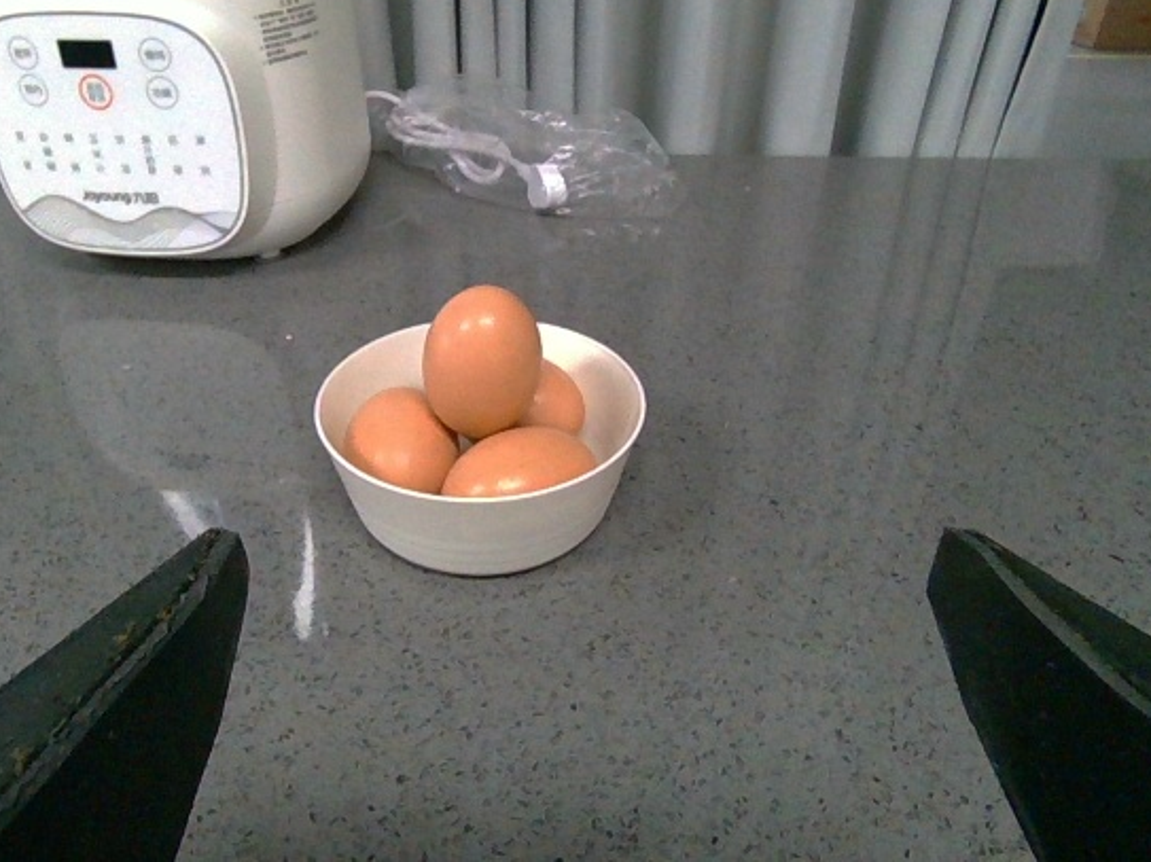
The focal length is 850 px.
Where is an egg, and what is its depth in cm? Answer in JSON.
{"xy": [482, 352], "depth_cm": 28.6}
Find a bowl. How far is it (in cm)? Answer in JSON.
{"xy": [518, 532], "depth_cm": 27.7}
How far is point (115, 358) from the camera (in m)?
0.433
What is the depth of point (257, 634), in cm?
27.5
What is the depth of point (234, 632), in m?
0.098
